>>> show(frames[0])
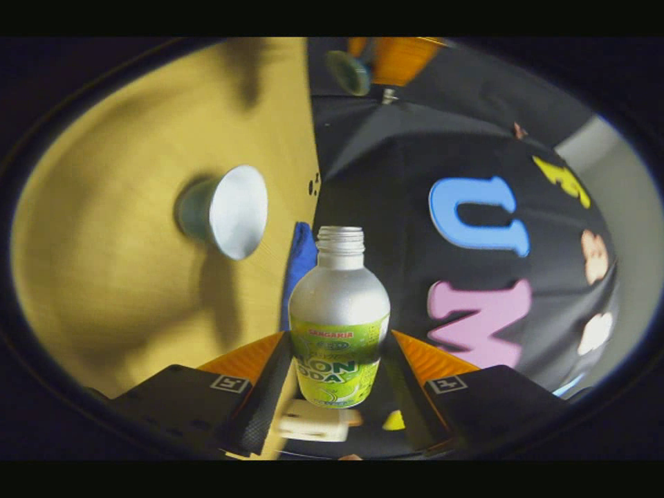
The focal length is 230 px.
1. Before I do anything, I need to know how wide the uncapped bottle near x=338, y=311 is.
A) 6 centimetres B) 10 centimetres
A
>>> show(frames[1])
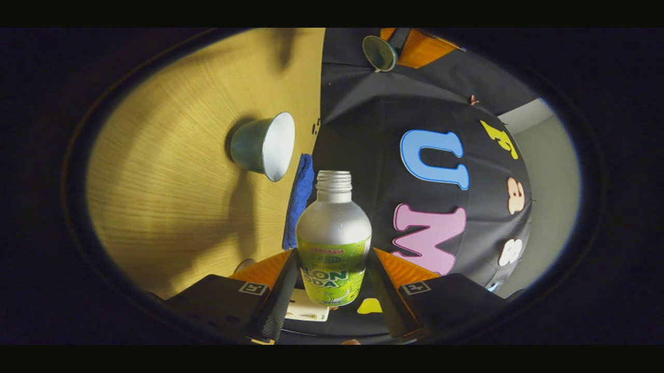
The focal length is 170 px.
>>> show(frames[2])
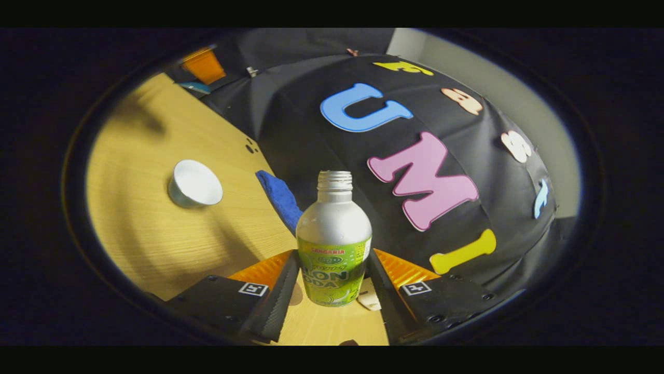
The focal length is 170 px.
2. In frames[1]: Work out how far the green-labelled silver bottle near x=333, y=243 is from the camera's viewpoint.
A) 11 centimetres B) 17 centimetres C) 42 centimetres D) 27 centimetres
A
